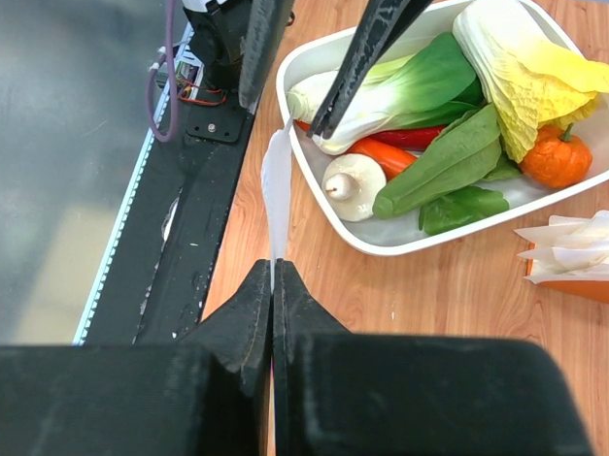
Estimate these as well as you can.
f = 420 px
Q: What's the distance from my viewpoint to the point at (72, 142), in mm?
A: 519 millimeters
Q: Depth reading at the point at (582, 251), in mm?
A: 421 millimeters
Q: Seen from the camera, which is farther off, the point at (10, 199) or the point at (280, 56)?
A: the point at (280, 56)
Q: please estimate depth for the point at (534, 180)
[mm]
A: 524 millimeters
